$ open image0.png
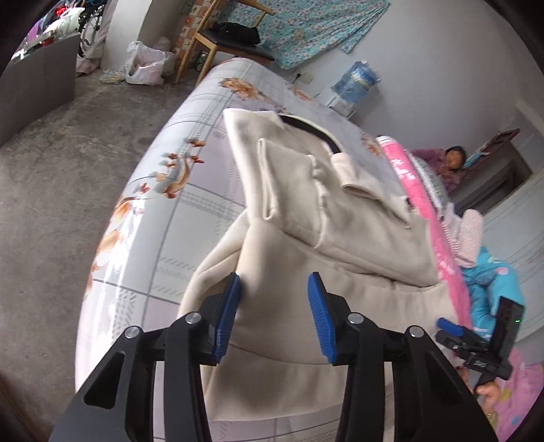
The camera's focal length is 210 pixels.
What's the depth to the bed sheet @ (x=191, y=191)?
about 16.6 cm
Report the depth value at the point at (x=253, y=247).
about 13.8 cm
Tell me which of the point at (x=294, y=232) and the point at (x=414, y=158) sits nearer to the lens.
the point at (x=294, y=232)
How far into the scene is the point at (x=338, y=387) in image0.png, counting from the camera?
about 12.1 cm
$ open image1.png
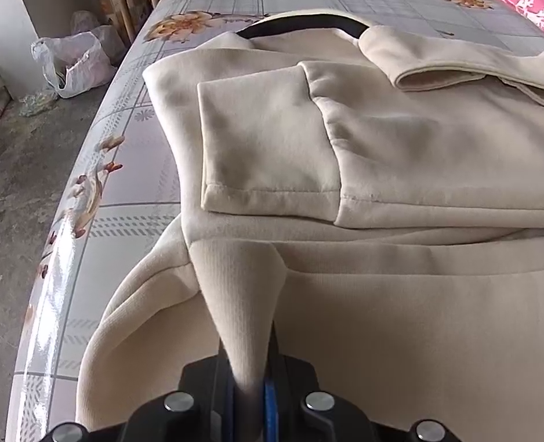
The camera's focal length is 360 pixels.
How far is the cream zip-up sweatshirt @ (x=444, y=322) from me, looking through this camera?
about 13.1 cm
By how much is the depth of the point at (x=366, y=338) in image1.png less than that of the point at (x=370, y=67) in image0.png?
114.8 cm
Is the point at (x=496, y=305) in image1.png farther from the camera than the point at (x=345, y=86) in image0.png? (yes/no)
no
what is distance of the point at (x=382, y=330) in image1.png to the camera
about 13.0 cm
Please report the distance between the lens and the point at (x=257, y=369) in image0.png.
about 10.5 cm
